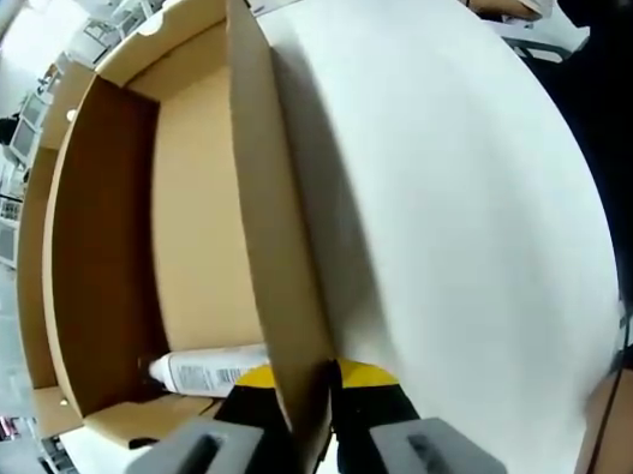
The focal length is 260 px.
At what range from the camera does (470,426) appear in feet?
0.358

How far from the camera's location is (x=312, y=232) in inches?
5.99

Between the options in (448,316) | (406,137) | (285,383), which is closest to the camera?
(285,383)

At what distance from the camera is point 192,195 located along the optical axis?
174mm

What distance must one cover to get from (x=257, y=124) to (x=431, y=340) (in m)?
0.146

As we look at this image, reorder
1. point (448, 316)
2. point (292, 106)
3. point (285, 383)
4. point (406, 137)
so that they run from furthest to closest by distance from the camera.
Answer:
point (292, 106) → point (406, 137) → point (448, 316) → point (285, 383)

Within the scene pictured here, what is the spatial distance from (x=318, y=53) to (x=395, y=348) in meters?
0.231

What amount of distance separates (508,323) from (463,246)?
0.196 ft

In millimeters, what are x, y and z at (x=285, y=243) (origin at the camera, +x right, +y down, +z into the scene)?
(-13, 2, 102)

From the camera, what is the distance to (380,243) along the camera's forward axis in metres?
0.143

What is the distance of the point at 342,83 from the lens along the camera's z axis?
165 mm

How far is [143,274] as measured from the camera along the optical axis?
0.572 ft

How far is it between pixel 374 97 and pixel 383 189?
0.234 ft

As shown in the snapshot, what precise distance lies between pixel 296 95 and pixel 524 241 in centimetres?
19.2

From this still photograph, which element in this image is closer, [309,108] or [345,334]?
[345,334]

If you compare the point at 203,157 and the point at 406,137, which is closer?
the point at 406,137

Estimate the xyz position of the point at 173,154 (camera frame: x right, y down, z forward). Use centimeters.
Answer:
(-12.4, -7.4, 18.7)

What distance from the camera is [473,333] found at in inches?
4.80

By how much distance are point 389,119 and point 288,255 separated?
0.386 ft

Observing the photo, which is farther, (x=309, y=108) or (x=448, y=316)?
(x=309, y=108)

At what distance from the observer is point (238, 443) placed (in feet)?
0.147

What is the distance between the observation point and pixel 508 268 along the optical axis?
0.402 ft

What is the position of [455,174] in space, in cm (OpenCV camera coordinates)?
(8.7, -4.0, 13.9)
